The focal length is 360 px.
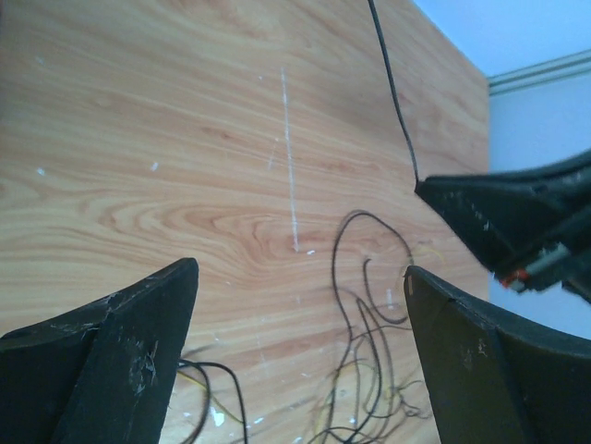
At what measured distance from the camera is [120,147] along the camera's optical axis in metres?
0.226

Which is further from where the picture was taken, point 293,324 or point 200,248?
point 293,324

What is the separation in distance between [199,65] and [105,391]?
0.244 metres

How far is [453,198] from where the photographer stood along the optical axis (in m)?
0.258

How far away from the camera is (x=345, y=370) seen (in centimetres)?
38.5

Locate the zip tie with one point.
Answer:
[392,83]

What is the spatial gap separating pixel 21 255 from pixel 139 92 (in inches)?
4.76

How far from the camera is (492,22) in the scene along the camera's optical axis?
581 millimetres

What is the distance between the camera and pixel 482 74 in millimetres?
714

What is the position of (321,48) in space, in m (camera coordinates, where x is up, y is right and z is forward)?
(0.180, 0.021, 0.366)

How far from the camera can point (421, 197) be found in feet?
0.901

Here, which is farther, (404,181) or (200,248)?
(404,181)

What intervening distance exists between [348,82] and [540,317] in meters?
0.622

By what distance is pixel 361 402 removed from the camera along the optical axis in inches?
15.87

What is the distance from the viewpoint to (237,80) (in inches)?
11.45

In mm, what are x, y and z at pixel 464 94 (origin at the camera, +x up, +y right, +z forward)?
(233, 291, 639)

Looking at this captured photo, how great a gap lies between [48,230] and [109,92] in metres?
0.091
